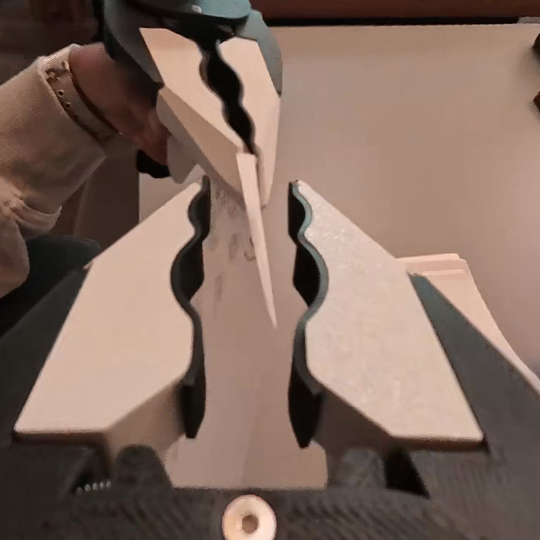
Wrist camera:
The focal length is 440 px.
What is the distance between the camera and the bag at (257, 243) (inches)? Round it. It's about 7in away.
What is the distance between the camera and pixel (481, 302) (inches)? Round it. It's about 16in away.
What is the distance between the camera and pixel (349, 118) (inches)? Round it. It's about 20in away.
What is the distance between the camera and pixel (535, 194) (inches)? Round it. It's about 19in away.
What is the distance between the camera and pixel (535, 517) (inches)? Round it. It's about 2in away.
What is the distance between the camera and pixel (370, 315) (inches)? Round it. It's about 3in away.
